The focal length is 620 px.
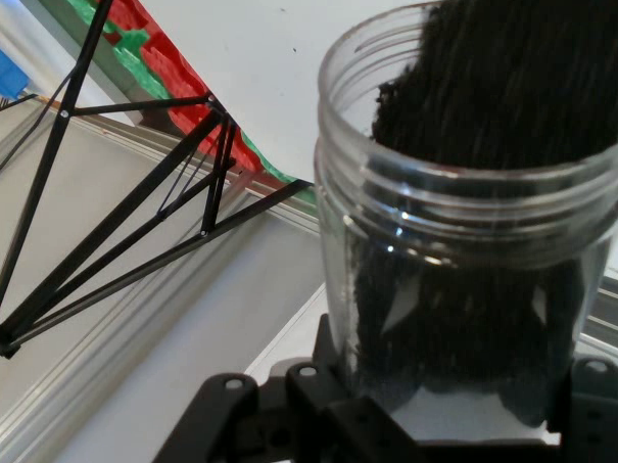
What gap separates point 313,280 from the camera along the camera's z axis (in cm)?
93.5

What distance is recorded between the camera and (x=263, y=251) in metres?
1.053

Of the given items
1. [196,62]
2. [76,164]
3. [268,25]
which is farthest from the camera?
[76,164]

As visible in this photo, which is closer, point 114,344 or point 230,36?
point 230,36

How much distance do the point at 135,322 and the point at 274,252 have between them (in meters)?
0.269

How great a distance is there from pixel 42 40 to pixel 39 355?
647 mm

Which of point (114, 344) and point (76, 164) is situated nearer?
point (114, 344)

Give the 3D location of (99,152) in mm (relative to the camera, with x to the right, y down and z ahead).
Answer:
(-584, -220, 1737)

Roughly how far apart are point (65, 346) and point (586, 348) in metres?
0.857

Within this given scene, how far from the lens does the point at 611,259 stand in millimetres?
413

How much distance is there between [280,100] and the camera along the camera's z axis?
1.999ft

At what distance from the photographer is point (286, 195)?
2.599 feet

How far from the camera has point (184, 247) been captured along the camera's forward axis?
78.7 centimetres

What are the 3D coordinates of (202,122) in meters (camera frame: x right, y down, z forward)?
(-0.156, -0.161, 0.910)

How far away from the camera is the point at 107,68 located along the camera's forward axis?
3.790ft

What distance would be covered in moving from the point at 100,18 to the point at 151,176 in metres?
0.217

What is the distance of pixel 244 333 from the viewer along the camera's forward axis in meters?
0.932

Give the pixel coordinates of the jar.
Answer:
[473, 256]
